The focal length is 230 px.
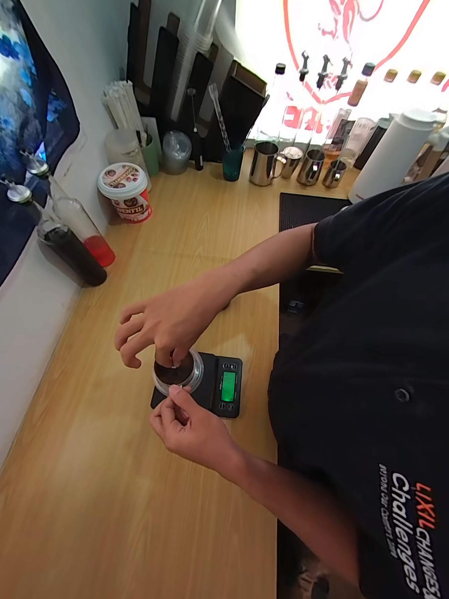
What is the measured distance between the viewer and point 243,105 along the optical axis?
0.690 metres

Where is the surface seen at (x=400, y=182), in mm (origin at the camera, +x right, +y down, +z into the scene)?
(580, -387, 742)

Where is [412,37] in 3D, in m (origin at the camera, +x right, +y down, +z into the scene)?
(0.507, -0.708, 0.609)

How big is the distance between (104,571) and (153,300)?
1.647 feet

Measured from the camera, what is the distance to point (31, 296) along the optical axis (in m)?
0.509

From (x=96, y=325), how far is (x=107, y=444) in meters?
0.275

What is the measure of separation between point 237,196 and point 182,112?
0.996ft

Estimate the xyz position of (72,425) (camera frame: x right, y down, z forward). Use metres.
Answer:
(-0.321, 0.266, 0.473)

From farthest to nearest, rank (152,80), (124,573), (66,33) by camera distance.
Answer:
(152,80), (66,33), (124,573)

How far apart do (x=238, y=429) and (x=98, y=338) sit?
40.4 cm

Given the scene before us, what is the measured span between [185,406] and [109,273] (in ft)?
1.616

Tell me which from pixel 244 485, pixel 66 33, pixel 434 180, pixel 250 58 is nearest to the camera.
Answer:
pixel 434 180

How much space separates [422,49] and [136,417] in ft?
3.926

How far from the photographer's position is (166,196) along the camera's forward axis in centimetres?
77.2

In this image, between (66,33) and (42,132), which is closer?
(42,132)

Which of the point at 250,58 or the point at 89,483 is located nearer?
the point at 89,483

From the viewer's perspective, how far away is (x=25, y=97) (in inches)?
15.05

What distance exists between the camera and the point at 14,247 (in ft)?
1.394

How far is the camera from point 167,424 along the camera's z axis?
0.318m

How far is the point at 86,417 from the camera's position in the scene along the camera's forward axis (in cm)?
48.2

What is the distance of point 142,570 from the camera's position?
40.7cm

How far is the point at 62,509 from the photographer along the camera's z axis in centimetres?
42.3

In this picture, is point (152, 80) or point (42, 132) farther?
point (152, 80)
